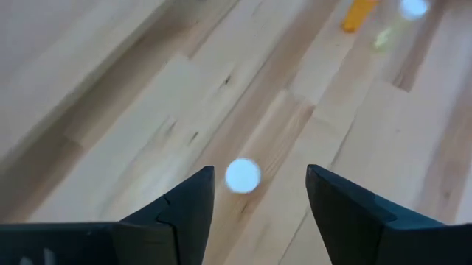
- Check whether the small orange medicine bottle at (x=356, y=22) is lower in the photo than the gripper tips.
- no
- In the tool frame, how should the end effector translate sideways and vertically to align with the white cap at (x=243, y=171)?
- left 0.2in / down 1.3in
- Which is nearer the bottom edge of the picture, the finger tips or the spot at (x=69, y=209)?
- the spot at (x=69, y=209)
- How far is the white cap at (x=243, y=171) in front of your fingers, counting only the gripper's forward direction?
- 2.6in
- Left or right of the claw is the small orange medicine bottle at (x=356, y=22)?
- right
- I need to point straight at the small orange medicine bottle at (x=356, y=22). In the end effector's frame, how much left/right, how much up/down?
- right 5.4in / up 3.4in
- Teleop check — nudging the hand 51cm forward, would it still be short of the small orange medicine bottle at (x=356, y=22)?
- no
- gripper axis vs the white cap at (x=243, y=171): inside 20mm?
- no
